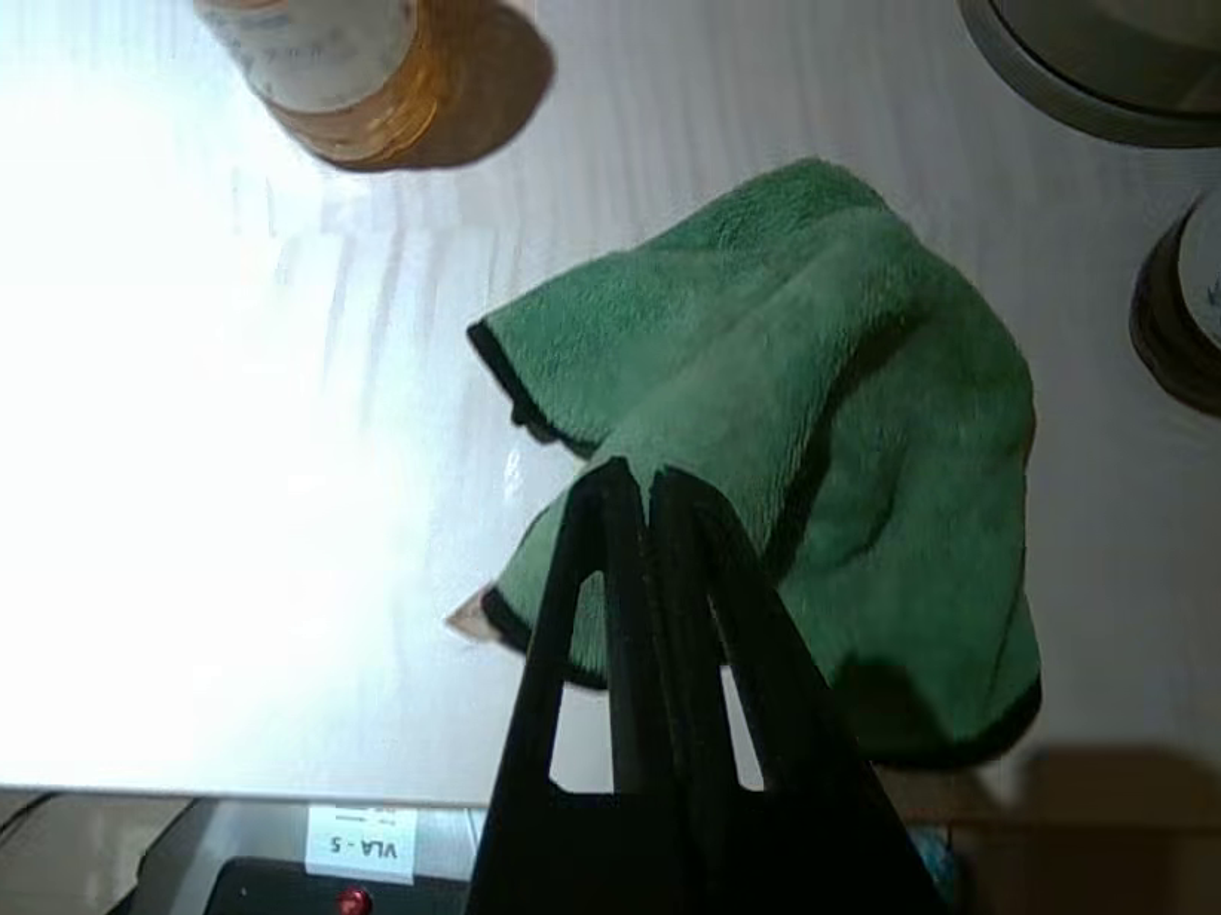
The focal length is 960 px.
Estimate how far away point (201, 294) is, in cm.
36.5
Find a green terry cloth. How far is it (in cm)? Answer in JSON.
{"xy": [774, 354], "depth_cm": 24.8}
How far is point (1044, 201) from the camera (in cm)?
31.9
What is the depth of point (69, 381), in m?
0.368
